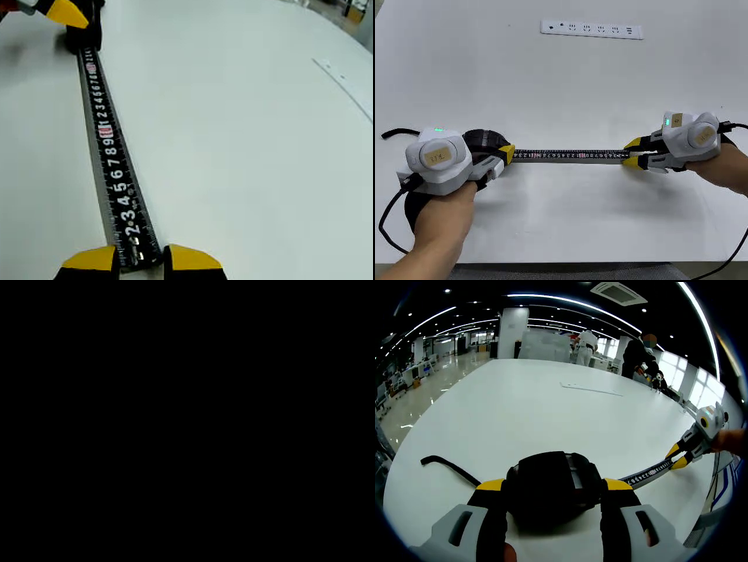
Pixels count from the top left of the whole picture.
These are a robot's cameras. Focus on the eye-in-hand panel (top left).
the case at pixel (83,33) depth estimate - 24 cm
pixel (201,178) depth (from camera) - 16 cm
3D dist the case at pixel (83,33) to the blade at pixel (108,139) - 17 cm
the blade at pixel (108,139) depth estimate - 17 cm
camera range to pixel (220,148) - 18 cm
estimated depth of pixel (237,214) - 15 cm
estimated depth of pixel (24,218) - 12 cm
